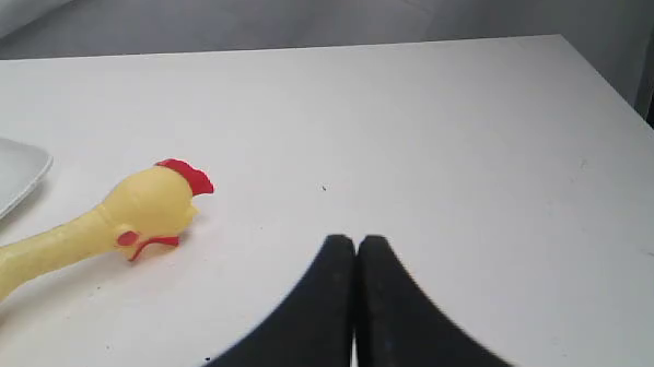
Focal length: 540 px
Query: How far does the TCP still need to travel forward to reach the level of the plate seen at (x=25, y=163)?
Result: 31.8 centimeters
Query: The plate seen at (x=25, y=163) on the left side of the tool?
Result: yes
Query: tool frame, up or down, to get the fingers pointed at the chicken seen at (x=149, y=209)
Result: down
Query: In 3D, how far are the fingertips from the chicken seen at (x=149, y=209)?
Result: 26.6 centimeters
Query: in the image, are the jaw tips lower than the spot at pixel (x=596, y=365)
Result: no
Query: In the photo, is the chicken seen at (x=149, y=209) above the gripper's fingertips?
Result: yes
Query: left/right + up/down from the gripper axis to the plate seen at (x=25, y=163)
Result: left: 26.3 centimeters, then down: 9.2 centimeters
